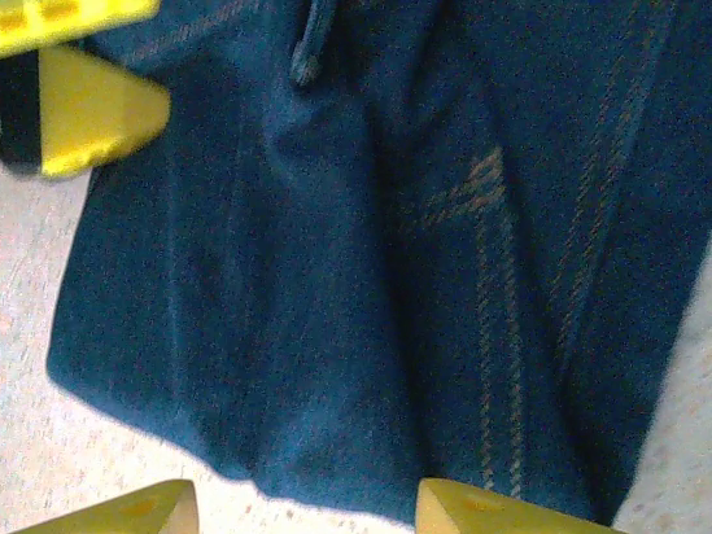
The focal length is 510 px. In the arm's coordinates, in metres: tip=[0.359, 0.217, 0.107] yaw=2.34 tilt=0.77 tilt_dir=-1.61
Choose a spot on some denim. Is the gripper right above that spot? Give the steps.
Denim: pixel (398, 255)
Where the gripper would land: (436, 443)
Error right in the picture: about -0.013 m
Error up in the picture: about 0.058 m
Picture right, in the arm's axes = (cos(yaw), sin(yaw)) = (cos(2.34), sin(2.34)) = (-0.696, 0.718)
Picture up, in the arm's axes = (-sin(yaw), cos(yaw)) = (-0.718, -0.696)
Move = error right * picture right + error up * picture up = -0.013 * (-0.696, 0.718) + 0.058 * (-0.718, -0.696) = (-0.033, -0.050) m
Target = tip + move = (0.359, 0.217) + (-0.033, -0.050) = (0.326, 0.167) m
Distance to move = sqrt((-0.033)^2 + (-0.050)^2) = 0.060 m
Lined up (within 0.02 m)? 0.060 >= 0.02, so no
